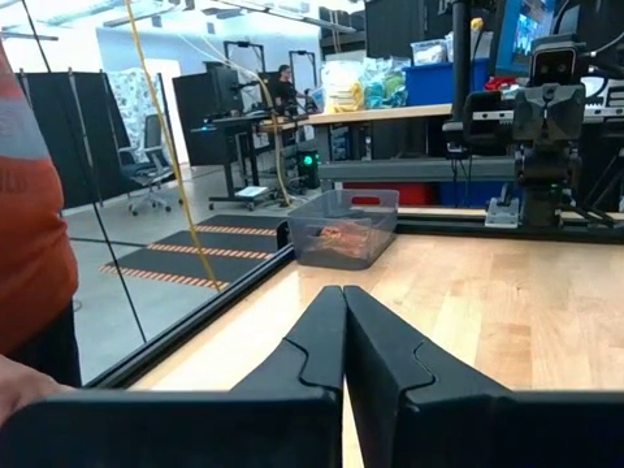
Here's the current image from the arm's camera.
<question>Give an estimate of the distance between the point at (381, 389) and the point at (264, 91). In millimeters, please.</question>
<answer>4970 mm</answer>
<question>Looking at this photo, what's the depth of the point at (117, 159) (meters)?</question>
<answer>5.332 m</answer>
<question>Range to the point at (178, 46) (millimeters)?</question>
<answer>5361 mm</answer>
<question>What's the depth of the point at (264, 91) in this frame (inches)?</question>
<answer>186.4 in</answer>
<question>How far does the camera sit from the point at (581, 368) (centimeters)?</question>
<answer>37.8 cm</answer>
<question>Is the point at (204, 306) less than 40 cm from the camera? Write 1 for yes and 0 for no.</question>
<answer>0</answer>
